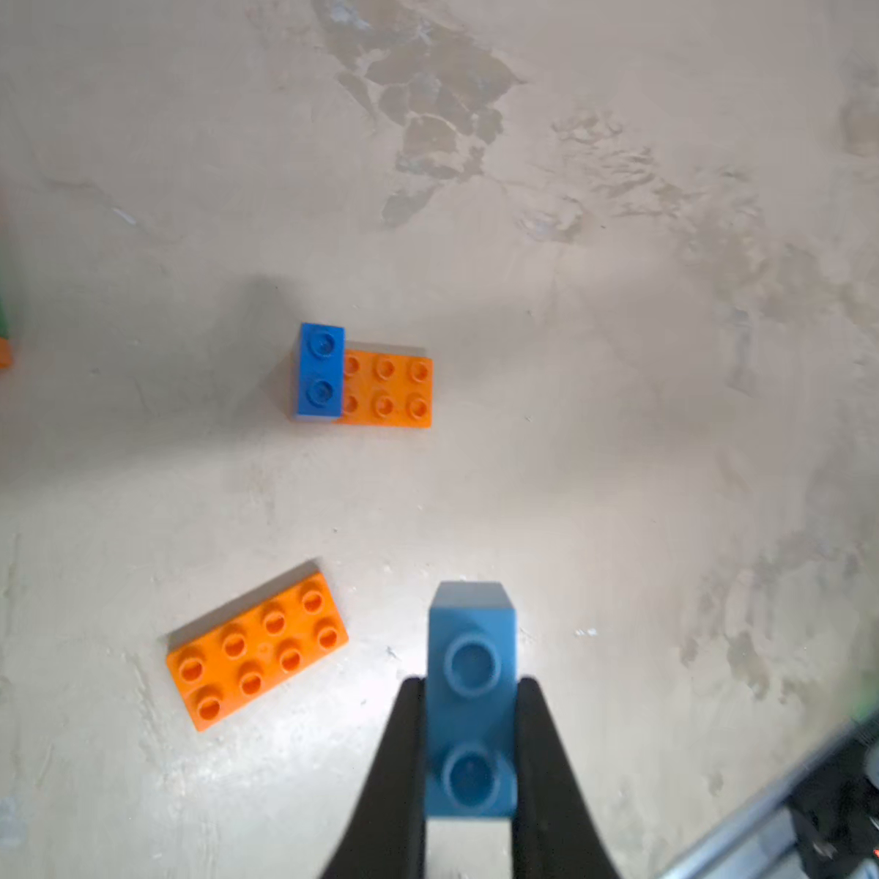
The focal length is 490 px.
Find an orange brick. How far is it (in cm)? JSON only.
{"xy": [274, 639], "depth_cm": 20.5}
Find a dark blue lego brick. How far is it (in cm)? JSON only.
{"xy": [322, 340], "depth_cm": 19.0}
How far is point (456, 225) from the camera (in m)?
0.257
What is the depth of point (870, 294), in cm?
40.5
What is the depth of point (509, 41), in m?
0.277
